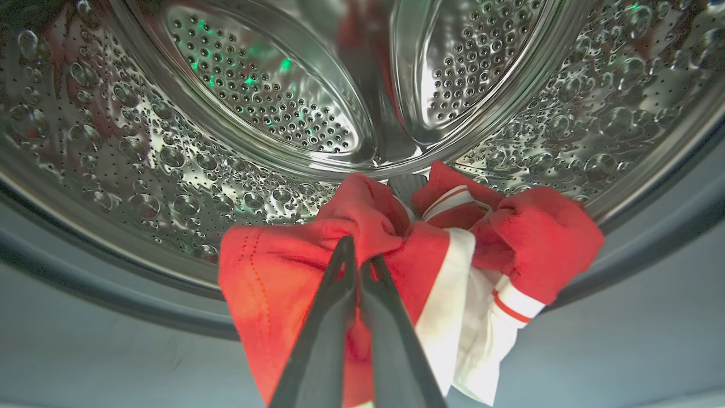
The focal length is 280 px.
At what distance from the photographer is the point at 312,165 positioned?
0.411 metres

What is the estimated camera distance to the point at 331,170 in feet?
1.415

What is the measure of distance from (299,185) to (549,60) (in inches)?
12.91

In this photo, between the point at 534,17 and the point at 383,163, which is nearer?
the point at 534,17

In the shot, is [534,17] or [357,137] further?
[357,137]

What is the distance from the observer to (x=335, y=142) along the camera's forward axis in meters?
0.399

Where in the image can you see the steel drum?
[254, 102]

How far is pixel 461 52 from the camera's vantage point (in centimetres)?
31.5

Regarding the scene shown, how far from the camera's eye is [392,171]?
1.359 feet

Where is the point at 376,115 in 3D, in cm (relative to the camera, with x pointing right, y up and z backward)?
(1.9, 13.7, -36.9)

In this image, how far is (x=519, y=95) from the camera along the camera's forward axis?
0.311 m

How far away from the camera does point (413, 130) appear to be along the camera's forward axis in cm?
38.3

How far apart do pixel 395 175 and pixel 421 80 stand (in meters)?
0.129

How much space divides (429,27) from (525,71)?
0.118 metres

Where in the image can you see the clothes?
(271,283)

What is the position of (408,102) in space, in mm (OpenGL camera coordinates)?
(59, 149, -357)

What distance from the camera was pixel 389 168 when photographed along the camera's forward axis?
416 millimetres

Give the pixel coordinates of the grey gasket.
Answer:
[114, 295]

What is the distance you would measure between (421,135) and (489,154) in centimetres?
9.9
